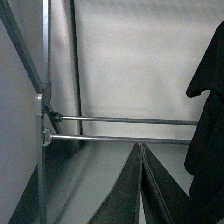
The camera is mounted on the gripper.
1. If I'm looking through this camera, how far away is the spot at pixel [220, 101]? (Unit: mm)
Roughly 652mm from the viewpoint.
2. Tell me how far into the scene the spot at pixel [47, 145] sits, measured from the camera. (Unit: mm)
Roughly 1034mm.
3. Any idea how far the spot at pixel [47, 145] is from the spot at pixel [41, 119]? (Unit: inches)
It's about 6.6in.
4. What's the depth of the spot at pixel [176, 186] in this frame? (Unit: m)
Somewhere near 0.069m.
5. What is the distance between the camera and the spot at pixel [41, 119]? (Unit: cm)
95.4cm, roughly.
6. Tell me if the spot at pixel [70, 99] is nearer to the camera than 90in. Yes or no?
yes
